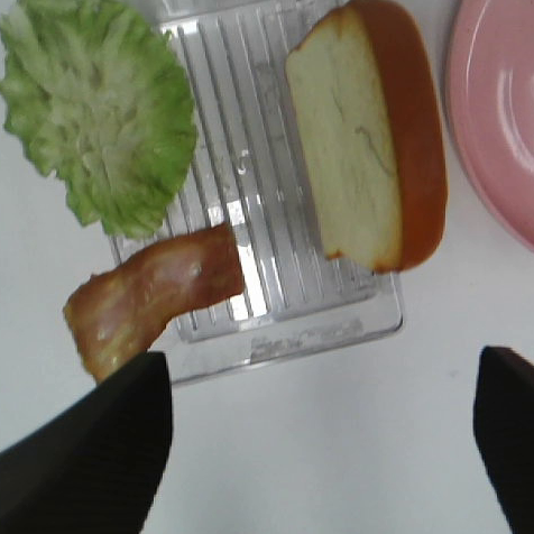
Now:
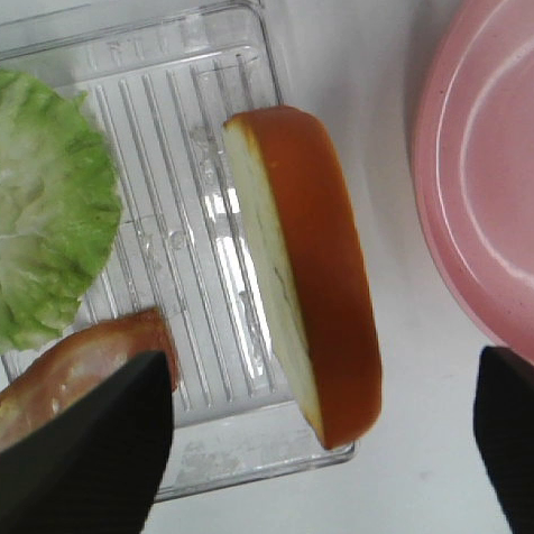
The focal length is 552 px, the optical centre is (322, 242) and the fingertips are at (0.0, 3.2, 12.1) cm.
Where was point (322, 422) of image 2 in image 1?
[401, 238]
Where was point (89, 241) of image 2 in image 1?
[170, 162]
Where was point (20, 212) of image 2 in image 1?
[120, 128]
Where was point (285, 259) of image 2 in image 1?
[379, 103]
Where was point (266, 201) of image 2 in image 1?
[358, 66]
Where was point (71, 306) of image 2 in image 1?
[159, 214]
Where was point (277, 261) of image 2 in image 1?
[365, 118]
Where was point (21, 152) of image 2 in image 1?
[121, 77]
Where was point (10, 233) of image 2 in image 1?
[113, 145]
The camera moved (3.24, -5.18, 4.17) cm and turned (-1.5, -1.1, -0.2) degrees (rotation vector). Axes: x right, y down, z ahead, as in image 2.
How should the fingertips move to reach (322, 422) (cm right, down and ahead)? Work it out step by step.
In image 1: (401, 238)
Lens distortion: small
Corrected for the turn = (401, 238) rotated by (1.5, 1.1, 0.2) degrees = (412, 224)
Parallax in y = 224 − 422 = -198 px
Pixels from centre = 224 − 242 = -18 px
Depth = (focal length × move down − pixels from centre × move ahead) / parallax = (552 × (-5.18) − (-18) × 4.17) / (-198) = (-2859.36 − (-75.06)) / (-198) = -2784.3 / (-198) = 14.1 cm
Right of the camera = (x − centre x) × depth / focal length = (322 − 322) × 14.1 / 552 = 0.0 cm
Down from the camera = (y − centre y) × depth / focal length = (422 − 242) × 14.1 / 552 = 4.6 cm
From the fingertips = (right, down, depth) − fingertips = (0.0, 4.6, 14.1) − (0.0, 3.2, 12.1) = (0.0, 1.4, 2.0) cm
Between the fingers? no
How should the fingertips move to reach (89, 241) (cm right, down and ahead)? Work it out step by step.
In image 1: (170, 162)
Lens distortion: small
Corrected for the turn = (170, 162) rotated by (1.5, 1.1, 0.2) degrees = (181, 147)
Parallax in y = 147 − 241 = -94 px
Pixels from centre = 147 − 242 = -95 px
Depth = (focal length × move down − pixels from centre × move ahead) / parallax = (552 × (-5.18) − (-95) × 4.17) / (-94) = (-2859.36 − (-396.15)) / (-94) = -2463.21 / (-94) = 26.2 cm
Right of the camera = (x − centre x) × depth / focal length = (89 − 322) × 26.2 / 552 = -11.1 cm
Down from the camera = (y − centre y) × depth / focal length = (241 − 242) × 26.2 / 552 = 0.0 cm
From the fingertips = (right, down, depth) − fingertips = (-11.1, 0.0, 26.2) − (0.0, 3.2, 12.1) = (-11.1, -3.2, 14.1) cm
Between the fingers? no
